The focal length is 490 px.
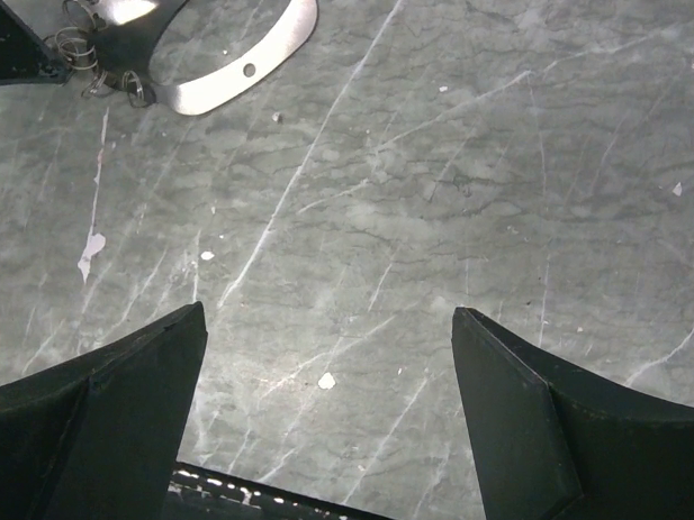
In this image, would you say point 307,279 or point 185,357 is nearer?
point 185,357

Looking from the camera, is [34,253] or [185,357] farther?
[34,253]

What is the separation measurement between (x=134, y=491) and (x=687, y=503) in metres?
0.096

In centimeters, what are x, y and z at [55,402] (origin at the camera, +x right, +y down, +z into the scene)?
(-4.6, 2.2, 7.6)

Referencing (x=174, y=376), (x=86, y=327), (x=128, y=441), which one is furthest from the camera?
(x=86, y=327)

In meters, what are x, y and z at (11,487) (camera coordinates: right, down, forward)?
(-0.044, 0.030, 0.064)

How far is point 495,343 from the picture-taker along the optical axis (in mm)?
108

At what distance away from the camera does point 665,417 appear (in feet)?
0.203

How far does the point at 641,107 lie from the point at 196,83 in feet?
0.838

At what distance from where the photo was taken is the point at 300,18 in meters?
0.288

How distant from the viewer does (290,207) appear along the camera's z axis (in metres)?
0.292

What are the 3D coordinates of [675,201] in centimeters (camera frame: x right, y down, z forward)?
(17.2, -3.1, 25.3)

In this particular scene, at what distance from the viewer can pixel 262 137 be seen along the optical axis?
0.294 m

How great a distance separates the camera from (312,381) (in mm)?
293

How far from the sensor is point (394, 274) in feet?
0.925

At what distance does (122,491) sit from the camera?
95 millimetres

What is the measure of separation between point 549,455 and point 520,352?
0.027 m

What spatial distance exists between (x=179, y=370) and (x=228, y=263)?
179mm

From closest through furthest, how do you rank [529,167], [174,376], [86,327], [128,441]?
[128,441], [174,376], [529,167], [86,327]

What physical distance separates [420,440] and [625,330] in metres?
0.128

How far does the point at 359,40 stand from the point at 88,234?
0.696 feet

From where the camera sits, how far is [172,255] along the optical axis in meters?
0.308

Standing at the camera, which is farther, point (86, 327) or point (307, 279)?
point (86, 327)
